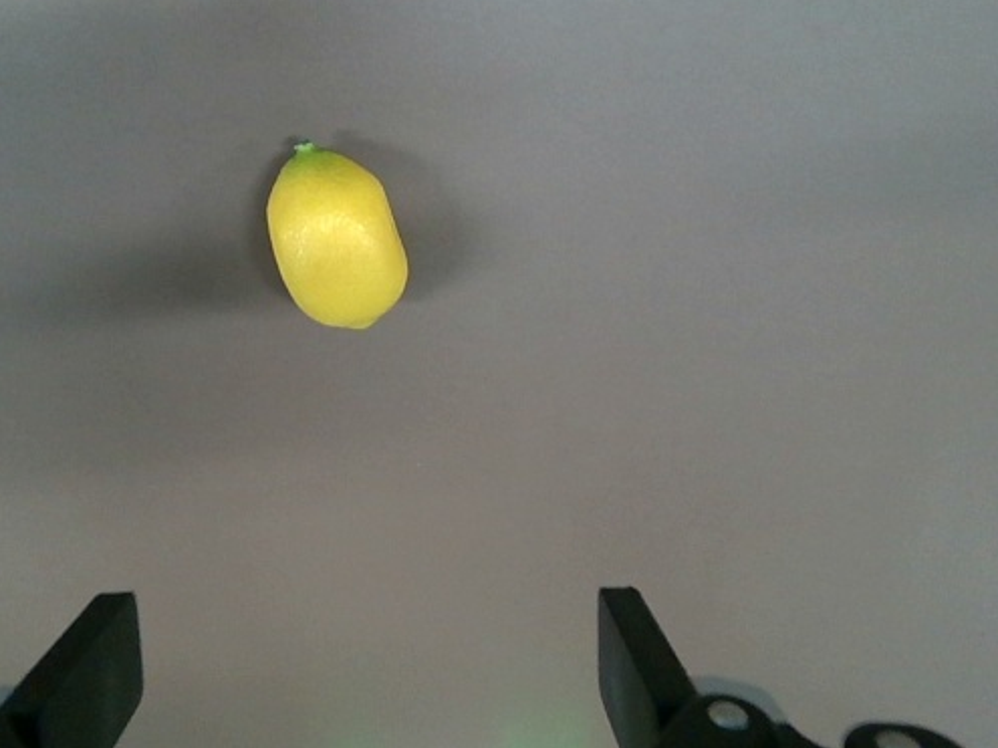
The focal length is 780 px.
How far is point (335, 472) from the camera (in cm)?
47.0
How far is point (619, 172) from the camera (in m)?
0.393
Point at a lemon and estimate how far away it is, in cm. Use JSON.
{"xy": [333, 236], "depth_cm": 34.7}
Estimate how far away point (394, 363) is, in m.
0.438
